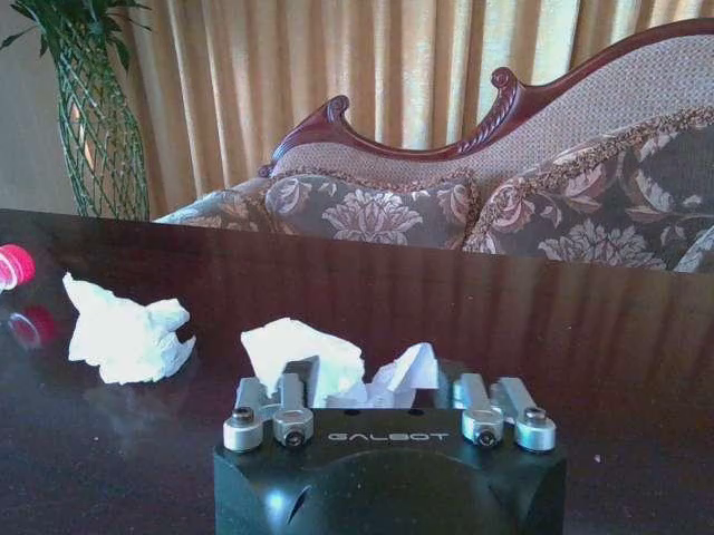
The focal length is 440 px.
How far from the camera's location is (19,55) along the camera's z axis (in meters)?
2.220

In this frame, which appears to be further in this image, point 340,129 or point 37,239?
point 340,129

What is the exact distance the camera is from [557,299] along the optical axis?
0.337 metres

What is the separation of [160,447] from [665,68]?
1.550m

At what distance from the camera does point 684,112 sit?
108.6 centimetres

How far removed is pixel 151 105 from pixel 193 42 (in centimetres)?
43.4

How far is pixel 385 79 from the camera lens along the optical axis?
199.2cm

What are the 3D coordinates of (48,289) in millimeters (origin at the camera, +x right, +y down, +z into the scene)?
(-265, 17, 377)

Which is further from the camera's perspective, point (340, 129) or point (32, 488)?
point (340, 129)

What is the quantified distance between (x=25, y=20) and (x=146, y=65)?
1.985 ft

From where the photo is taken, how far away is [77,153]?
6.034 feet

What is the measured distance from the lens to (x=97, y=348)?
0.810 ft

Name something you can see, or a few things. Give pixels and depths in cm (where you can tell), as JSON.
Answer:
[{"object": "small white paper wad", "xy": [124, 328], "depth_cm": 24.2}, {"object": "red cap", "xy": [13, 266]}]

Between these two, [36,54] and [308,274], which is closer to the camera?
[308,274]

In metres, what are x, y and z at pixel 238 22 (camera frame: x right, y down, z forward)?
(-0.555, -1.201, 2.099)

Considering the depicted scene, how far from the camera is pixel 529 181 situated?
1242mm

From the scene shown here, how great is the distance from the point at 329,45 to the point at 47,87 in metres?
1.606

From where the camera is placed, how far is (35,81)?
2.308 metres
